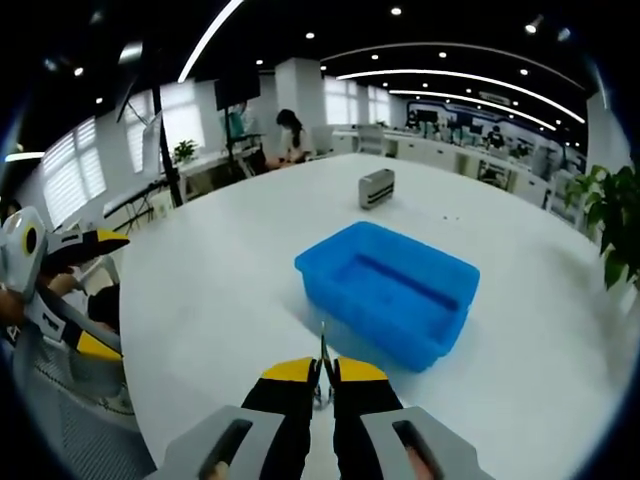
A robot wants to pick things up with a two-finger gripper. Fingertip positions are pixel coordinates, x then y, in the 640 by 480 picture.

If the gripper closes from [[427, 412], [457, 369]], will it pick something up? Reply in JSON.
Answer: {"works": false, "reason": "slips"}

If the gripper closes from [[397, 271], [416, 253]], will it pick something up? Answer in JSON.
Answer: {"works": true}

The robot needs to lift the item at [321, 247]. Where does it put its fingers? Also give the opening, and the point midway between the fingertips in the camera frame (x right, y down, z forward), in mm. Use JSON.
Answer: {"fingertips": [[429, 335], [452, 366]], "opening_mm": 37, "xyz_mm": [102, 81, 149]}

